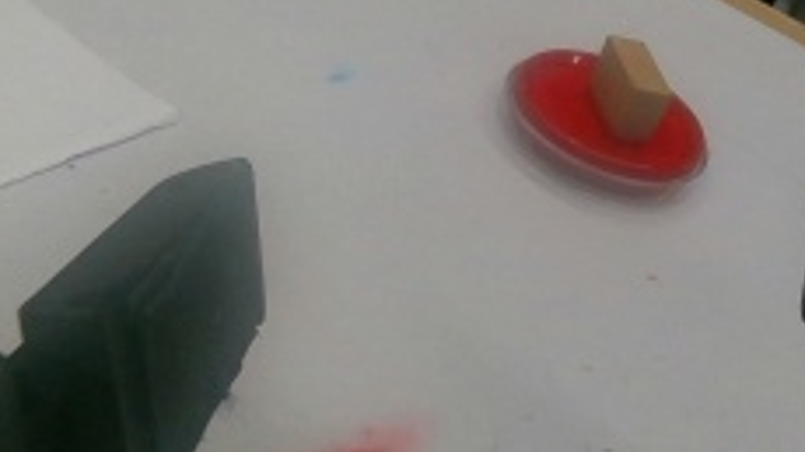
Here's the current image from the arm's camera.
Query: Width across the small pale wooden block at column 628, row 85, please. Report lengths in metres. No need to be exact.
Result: 0.02 m.
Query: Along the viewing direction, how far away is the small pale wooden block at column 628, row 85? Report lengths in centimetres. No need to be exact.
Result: 26 cm.
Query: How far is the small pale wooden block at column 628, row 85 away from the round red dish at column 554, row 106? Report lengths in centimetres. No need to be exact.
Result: 3 cm.
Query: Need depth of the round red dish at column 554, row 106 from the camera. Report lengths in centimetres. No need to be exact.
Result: 27 cm.
